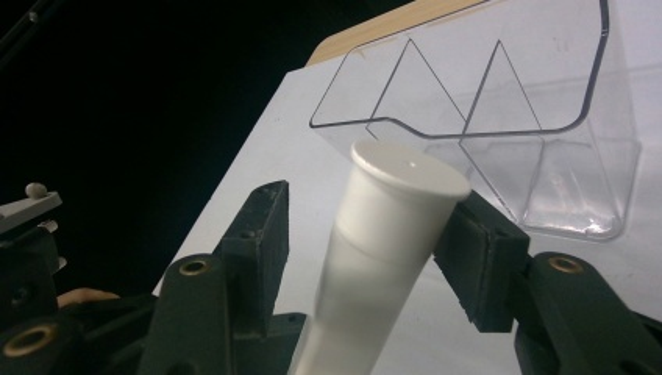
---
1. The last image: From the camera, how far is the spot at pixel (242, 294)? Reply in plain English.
2.7 inches or so.
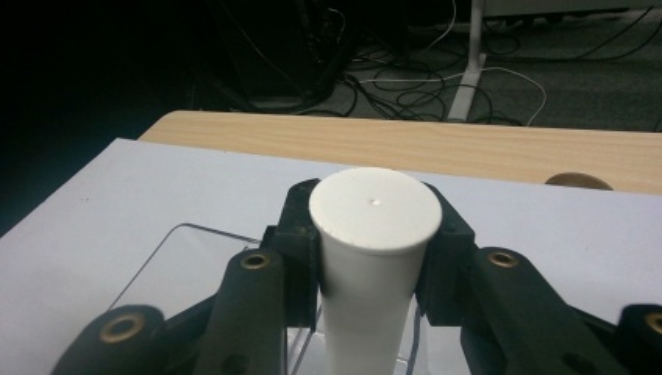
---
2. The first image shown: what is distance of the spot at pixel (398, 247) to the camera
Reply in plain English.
Maybe 3.0 inches.
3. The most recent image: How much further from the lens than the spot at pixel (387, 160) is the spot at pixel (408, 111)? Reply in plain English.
Just about 39.4 inches.
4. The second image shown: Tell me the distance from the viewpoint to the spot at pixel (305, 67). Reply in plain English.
It's 56.8 inches away.
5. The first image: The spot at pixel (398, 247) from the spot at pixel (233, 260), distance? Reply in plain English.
1.4 inches or so.
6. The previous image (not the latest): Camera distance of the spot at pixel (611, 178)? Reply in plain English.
Roughly 5.4 inches from the viewpoint.
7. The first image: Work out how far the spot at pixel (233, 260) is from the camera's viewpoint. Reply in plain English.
Around 2.7 inches.
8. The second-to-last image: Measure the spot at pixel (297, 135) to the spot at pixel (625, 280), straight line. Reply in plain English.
roughly 13.5 inches
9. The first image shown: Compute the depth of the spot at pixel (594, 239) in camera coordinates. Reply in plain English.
I'd say 6.3 inches.
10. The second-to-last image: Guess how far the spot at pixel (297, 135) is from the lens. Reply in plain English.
16.7 inches.
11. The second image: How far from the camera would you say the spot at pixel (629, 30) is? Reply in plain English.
Estimated at 53.6 inches.
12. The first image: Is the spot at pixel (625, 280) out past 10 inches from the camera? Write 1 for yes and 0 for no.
0
